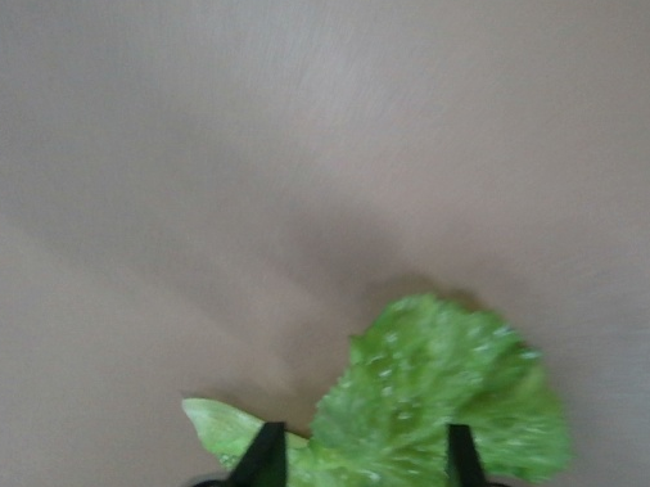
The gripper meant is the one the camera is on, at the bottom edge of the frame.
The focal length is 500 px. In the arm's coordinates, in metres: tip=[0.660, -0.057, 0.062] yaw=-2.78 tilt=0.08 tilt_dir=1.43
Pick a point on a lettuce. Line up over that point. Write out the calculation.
Lettuce: at (418, 415)
Going straight down, the gripper lands at: (376, 404)
Offset right in the image: about 0.018 m
Offset up in the image: about -0.004 m
Image right, in the arm's axes = (cos(yaw), sin(yaw)) = (cos(-2.78), sin(-2.78)) = (-0.935, -0.354)
Image up, in the arm's axes = (-sin(yaw), cos(yaw)) = (0.354, -0.935)
Move = offset right * image right + offset up * image up = 0.018 * (-0.935, -0.354) + (-0.004) * (0.354, -0.935) = (-0.018, -0.003) m
Goal = tip + move = (0.660, -0.057) + (-0.018, -0.003) = (0.642, -0.060) m
Length of the move = sqrt((-0.018)^2 + (-0.003)^2) = 0.018 m
Lined up before the move (within 0.02 m)? 0.018 < 0.02, so yes
